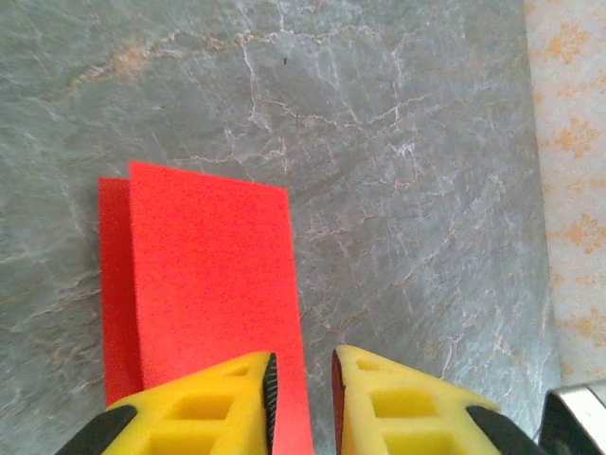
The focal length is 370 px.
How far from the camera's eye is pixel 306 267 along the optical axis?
213mm

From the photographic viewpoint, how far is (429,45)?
1.079ft

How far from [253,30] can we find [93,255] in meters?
0.14

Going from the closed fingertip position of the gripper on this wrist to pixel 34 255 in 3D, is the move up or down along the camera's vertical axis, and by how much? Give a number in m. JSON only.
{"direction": "up", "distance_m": 0.025}

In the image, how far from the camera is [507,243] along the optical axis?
1.398ft

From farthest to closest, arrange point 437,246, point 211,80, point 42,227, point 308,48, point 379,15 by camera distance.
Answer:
1. point 437,246
2. point 379,15
3. point 308,48
4. point 211,80
5. point 42,227

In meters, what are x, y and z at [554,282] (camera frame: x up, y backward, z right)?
(-0.083, -0.574, 0.398)

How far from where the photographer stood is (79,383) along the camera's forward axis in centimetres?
13.4

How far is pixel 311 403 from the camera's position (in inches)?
8.22

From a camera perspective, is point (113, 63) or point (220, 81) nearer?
point (113, 63)

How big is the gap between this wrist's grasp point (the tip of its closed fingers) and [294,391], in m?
0.11

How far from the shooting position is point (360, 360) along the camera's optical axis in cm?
8.3

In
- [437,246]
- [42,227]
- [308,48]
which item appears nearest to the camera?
[42,227]

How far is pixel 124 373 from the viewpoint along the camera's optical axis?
0.14 m

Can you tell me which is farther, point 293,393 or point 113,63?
point 293,393

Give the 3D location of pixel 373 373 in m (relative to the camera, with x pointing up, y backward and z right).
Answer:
(-0.029, -0.075, 0.015)

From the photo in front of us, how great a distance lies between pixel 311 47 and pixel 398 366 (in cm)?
20.3

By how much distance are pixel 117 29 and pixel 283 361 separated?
0.17 meters

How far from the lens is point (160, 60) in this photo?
0.532 feet

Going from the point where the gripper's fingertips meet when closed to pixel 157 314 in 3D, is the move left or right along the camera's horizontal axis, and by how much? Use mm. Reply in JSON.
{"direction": "left", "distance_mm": 54}

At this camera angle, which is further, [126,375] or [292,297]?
[292,297]

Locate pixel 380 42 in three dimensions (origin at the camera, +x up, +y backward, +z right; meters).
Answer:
(0.139, -0.277, 0.061)

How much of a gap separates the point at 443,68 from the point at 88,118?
1.028 ft

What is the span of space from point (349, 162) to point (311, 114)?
42mm

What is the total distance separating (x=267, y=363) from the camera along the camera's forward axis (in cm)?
8.6

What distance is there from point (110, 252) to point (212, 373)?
8.7 centimetres

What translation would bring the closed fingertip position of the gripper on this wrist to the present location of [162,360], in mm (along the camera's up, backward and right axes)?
(-15, -45, -52)
